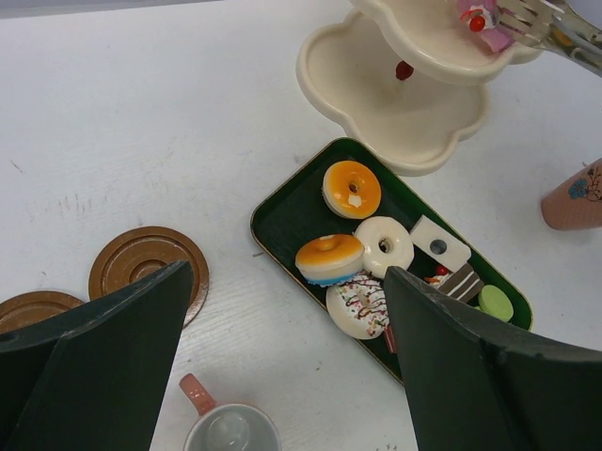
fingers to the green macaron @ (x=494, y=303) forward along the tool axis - 124 mm
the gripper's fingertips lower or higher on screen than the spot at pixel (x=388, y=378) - higher
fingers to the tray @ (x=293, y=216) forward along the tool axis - 194 mm
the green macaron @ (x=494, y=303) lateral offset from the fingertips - 227 mm right
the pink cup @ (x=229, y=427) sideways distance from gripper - 49 mm left
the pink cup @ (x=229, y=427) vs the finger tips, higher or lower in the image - lower
